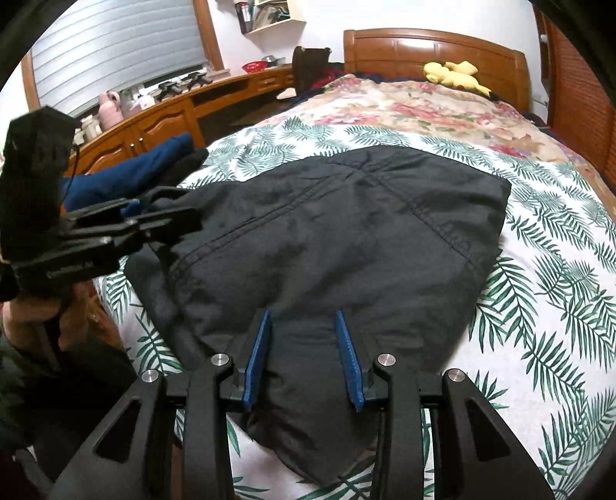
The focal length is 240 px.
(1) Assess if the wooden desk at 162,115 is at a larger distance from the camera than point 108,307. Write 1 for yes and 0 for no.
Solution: 1
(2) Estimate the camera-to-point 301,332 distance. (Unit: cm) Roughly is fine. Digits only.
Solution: 13
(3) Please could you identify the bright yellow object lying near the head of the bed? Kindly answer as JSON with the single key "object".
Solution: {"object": "plush toy"}
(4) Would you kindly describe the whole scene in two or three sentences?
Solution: In a bedroom, black gripper jaws with blue inner pads are at a piece of black fabric above a bed with a green-and-white leaf-print cover. A floral cover lies further up the bed, and a long desk with various small items stands beneath a window with closed blinds. Another black gripper and part of a person's hand can be seen on the left.
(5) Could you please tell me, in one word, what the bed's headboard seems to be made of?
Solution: Wood
